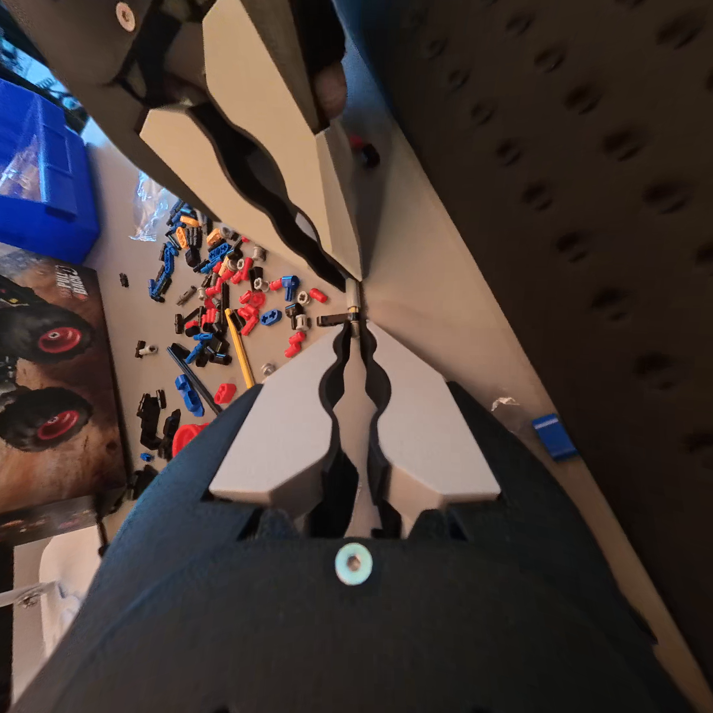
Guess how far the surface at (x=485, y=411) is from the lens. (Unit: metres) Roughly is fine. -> 0.08 m.
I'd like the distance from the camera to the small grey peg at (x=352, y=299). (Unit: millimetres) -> 150 mm.
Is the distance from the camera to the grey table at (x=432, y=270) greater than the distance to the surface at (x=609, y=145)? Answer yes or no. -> Yes.
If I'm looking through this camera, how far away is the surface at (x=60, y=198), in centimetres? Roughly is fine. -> 32 cm.
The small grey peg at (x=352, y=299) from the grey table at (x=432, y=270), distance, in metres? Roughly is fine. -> 0.04 m.
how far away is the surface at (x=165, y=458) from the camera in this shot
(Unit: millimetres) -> 237 mm.
